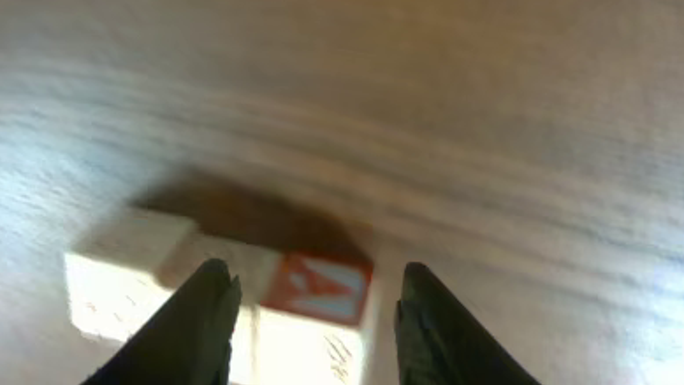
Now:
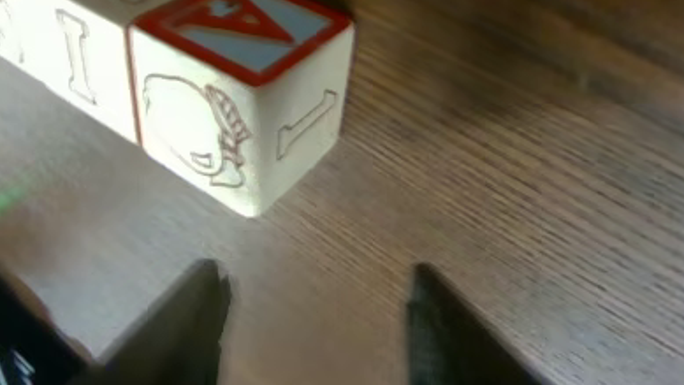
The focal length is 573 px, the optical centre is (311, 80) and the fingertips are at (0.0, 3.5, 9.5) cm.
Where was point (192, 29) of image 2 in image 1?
[300, 297]
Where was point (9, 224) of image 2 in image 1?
out of view
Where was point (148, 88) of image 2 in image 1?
[276, 348]
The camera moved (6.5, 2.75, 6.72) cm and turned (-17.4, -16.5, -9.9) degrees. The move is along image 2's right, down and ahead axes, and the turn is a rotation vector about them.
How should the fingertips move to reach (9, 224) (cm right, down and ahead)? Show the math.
Same point in image 1: out of view, so can't triangulate
Estimated depth ~ 29.5 cm
Right of the camera ~ -15.7 cm
Down from the camera ~ 7.5 cm
Offset = (right, down, depth) - fingertips = (-15.7, 7.5, 29.5) - (0.0, 3.5, 9.5) = (-15.7, 4.0, 20.0) cm
Between the fingers? no
